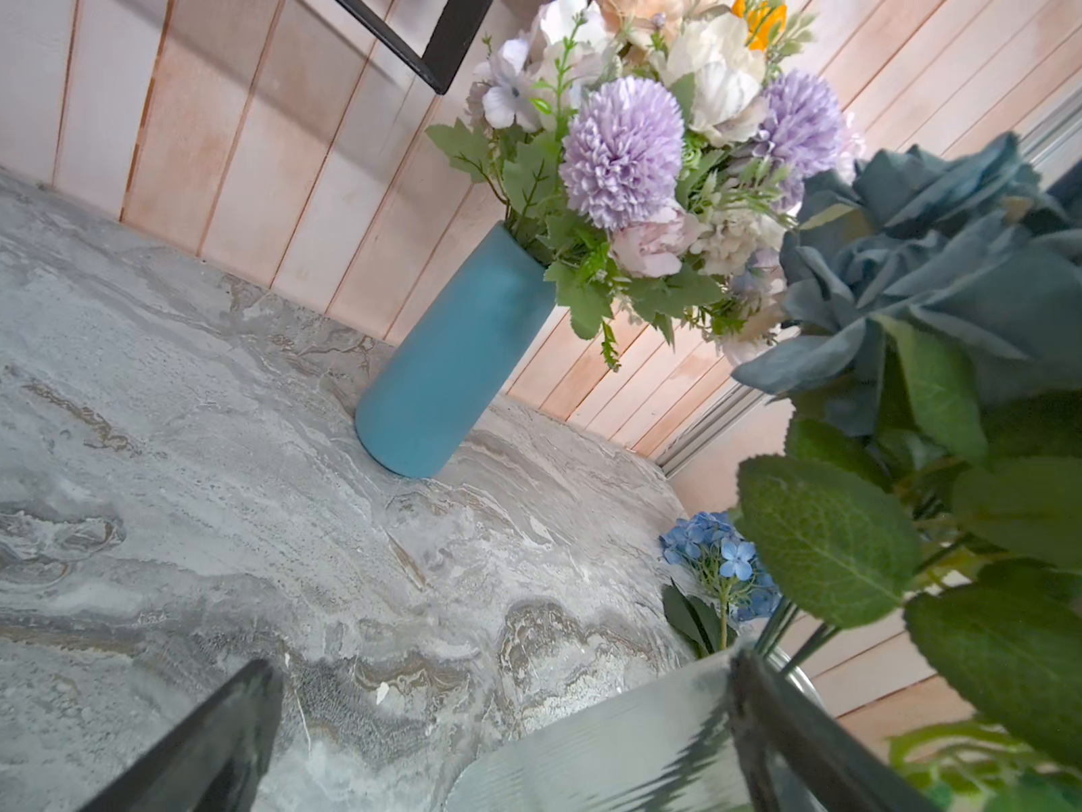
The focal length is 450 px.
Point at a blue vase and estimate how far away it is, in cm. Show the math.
Position in the image: (452, 365)
Edge pixels: (380, 462), (531, 256)
Apparent span = sqrt((531 - 380)**2 + (462 - 256)**2) = 255 px
True span ~ 20.8 cm
Depth = focal length * true span / apparent span = 450 * 20.8 / 255 = 36.7 cm
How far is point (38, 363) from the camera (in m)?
0.29
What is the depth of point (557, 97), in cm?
24.3
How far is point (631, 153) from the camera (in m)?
0.21
